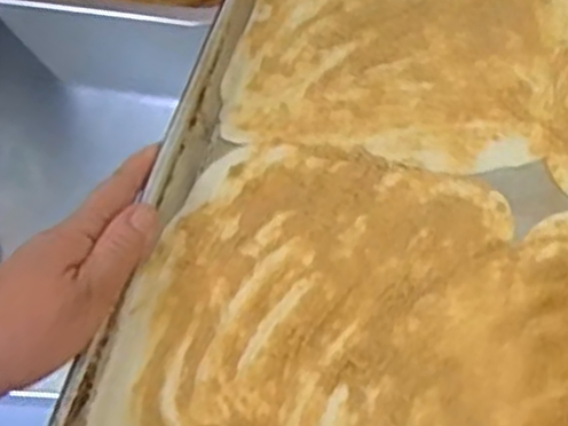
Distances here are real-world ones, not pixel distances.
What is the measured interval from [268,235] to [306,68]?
4.20 inches

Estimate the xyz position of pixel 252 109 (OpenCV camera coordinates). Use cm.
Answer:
(-1.6, -6.1, 45.8)

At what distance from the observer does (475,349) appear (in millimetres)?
382

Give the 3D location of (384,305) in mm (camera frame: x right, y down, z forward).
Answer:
(52, 45, 399)

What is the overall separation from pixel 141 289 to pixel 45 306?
2.11 inches

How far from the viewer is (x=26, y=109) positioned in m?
0.733

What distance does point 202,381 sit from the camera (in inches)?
15.79

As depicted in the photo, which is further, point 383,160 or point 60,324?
point 383,160

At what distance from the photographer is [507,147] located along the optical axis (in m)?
0.420

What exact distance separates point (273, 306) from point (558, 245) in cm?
14.8

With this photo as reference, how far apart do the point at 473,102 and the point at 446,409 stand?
0.554 ft

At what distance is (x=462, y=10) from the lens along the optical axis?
462 millimetres

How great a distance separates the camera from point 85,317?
39.1 cm

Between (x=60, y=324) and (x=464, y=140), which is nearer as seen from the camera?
(x=60, y=324)

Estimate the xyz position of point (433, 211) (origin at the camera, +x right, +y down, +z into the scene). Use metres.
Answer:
(0.080, -0.001, 0.412)

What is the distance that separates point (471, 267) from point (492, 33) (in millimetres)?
147

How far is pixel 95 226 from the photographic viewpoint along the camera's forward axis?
409 mm

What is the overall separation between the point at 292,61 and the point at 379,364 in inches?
7.29

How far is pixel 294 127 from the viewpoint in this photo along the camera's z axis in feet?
1.462

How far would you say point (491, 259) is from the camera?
0.394 metres
